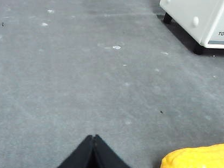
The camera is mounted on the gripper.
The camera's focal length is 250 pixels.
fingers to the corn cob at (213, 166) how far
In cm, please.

13.8cm

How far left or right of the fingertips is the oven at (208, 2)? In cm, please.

right: 19.6cm

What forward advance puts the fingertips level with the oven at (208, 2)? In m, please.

0.348m

